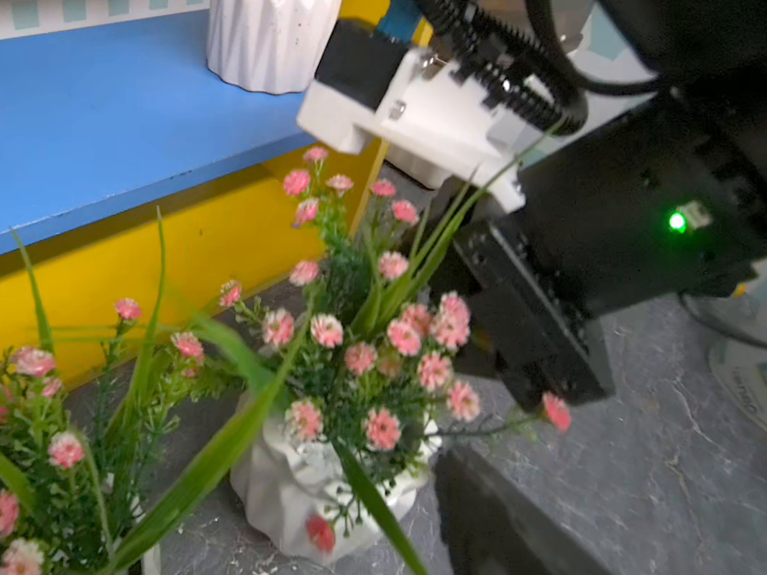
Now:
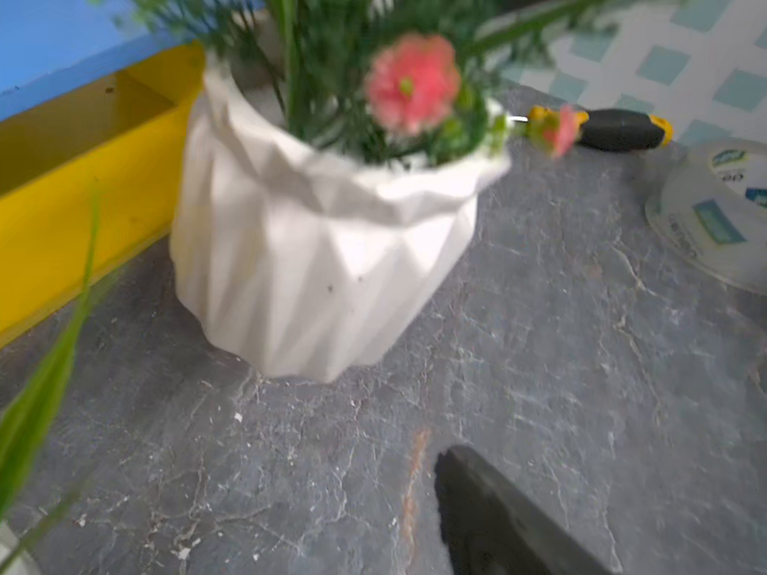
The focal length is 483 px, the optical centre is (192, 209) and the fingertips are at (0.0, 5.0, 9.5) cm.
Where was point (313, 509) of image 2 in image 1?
[375, 565]
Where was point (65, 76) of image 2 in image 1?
[225, 165]
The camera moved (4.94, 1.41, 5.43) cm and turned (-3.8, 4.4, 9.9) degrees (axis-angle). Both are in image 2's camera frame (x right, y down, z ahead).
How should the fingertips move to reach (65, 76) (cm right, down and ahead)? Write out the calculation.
Match in image 1: (225, 165)
Lens distortion: small
With the camera's turn undone = (225, 165) rotated by (3.8, -4.4, -9.9) degrees = (177, 131)
Shift in x = 177 - 65 = 112 px
Pixels from centre = 177 - 192 = -15 px
Depth = (focal length · move right - pixels from centre · move ahead) / shift = (483 · 4.94 - (-15) · 5.43) / 112 = (2386.02 - (-81.45)) / 112 = 2467.47 / 112 = 22.0 cm
Right of the camera ≈ -5.8 cm
Down from the camera ≈ -5.7 cm
Offset = (right, down, depth) - fingertips = (-5.8, -5.7, 22.0) - (0.0, 5.0, 9.5) = (-5.8, -10.7, 12.5) cm
Between the fingers? no
